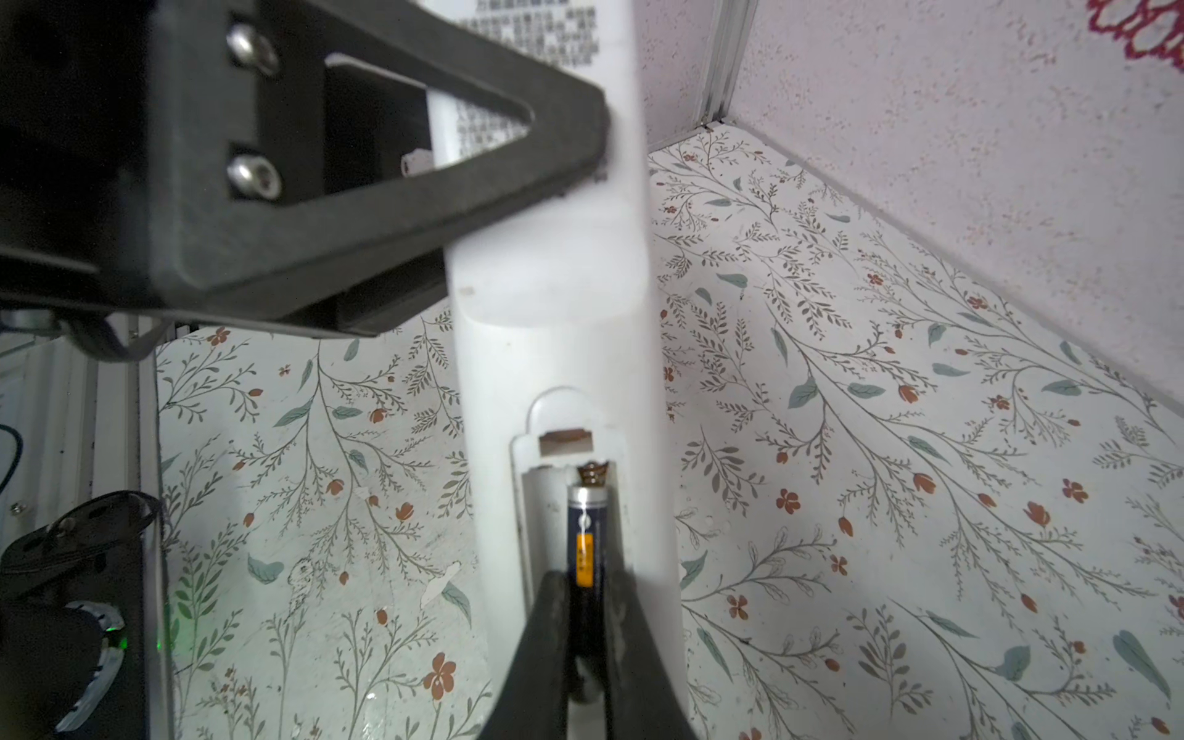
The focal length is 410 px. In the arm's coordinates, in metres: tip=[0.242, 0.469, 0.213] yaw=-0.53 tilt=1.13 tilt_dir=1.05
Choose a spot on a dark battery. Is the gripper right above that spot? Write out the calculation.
Dark battery: at (586, 538)
Where the gripper would land: (583, 596)
Error right in the image ≈ 0.000 m
Error up in the image ≈ 0.007 m
Image right, in the arm's axes = (cos(yaw), sin(yaw)) = (cos(-0.53), sin(-0.53)) = (0.863, -0.506)
Image up, in the arm's axes = (-sin(yaw), cos(yaw)) = (0.506, 0.863)
Move = error right · image right + error up · image up = 0.000 · (0.863, -0.506) + 0.007 · (0.506, 0.863) = (0.004, 0.006) m
New position = tip + move = (0.242, 0.469) + (0.004, 0.006) = (0.246, 0.475) m
Length of the move = √(0.004² + 0.006²) = 0.007 m
Lined up (within 0.02 m)? 0.007 < 0.02, so yes
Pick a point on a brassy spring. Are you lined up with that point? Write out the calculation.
Brassy spring: at (592, 473)
Where the gripper would land: (583, 596)
Error right in the image ≈ 0.002 m
Error up in the image ≈ 0.020 m
Image right, in the arm's axes = (cos(yaw), sin(yaw)) = (cos(-0.53), sin(-0.53)) = (0.863, -0.506)
Image up, in the arm's axes = (-sin(yaw), cos(yaw)) = (0.506, 0.863)
Move = error right · image right + error up · image up = 0.002 · (0.863, -0.506) + 0.020 · (0.506, 0.863) = (0.012, 0.016) m
New position = tip + move = (0.242, 0.469) + (0.012, 0.016) = (0.254, 0.485) m
Length of the move = √(0.012² + 0.016²) = 0.02000 m
Lined up (within 0.02 m)? 0.02000 ≥ 0.02, so no
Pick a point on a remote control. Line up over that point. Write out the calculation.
Remote control: at (557, 321)
Where the gripper would land: (583, 596)
Error right in the image ≈ -0.005 m
Error up in the image ≈ 0.041 m
Image right, in the arm's axes = (cos(yaw), sin(yaw)) = (cos(-0.53), sin(-0.53)) = (0.863, -0.506)
Image up, in the arm's axes = (-sin(yaw), cos(yaw)) = (0.506, 0.863)
Move = error right · image right + error up · image up = -0.005 · (0.863, -0.506) + 0.041 · (0.506, 0.863) = (0.016, 0.038) m
New position = tip + move = (0.242, 0.469) + (0.016, 0.038) = (0.258, 0.507) m
Length of the move = √(0.016² + 0.038²) = 0.041 m
Already lined up (within 0.02 m)? 0.041 ≥ 0.02, so no
